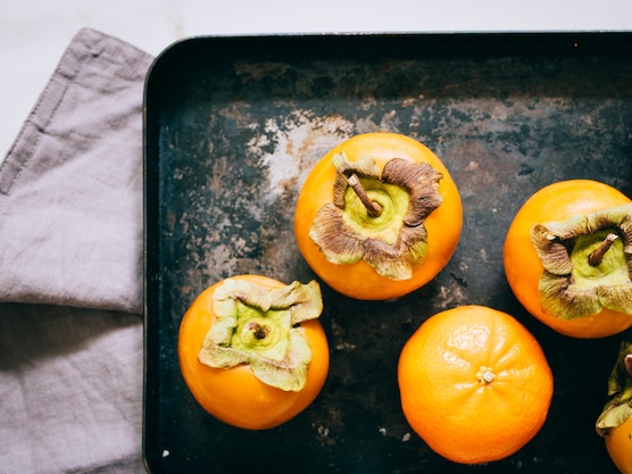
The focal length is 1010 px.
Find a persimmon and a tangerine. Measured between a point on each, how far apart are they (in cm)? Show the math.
Persimmon: at (377, 216), depth ≈ 42.5 cm
Tangerine: at (474, 384), depth ≈ 42.2 cm
Difference across the image ≈ 8.1 cm
Depth difference = 42.5 - 42.2 = 0.3 cm
Distance = sqrt(difference across the image^2 + depth difference^2) = sqrt(8.1^2 + 0.3^2) = 8.1 cm
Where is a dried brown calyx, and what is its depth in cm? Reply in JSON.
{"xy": [377, 215], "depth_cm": 42.4}
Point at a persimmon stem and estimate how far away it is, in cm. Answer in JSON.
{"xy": [364, 196], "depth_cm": 40.9}
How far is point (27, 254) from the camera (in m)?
0.48
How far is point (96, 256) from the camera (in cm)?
49.0
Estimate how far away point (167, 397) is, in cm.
48.2
